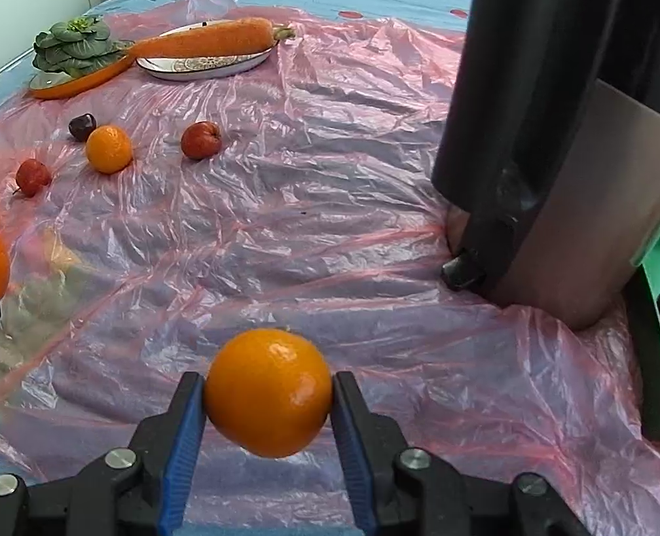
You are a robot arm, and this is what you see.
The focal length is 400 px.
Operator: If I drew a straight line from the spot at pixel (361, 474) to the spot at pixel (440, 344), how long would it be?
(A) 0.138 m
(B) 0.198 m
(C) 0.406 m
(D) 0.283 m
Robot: A
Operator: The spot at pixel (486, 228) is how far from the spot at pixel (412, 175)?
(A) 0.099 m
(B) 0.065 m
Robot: A
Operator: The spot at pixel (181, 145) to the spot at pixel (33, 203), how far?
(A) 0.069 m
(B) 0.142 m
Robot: B
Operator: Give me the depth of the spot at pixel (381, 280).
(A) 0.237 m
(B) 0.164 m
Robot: A
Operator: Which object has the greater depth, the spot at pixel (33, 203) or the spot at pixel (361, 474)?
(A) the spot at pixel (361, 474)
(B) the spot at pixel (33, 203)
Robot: B
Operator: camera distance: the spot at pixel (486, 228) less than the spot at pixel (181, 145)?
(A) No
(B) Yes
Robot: B
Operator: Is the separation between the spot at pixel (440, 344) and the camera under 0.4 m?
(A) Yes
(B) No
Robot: A
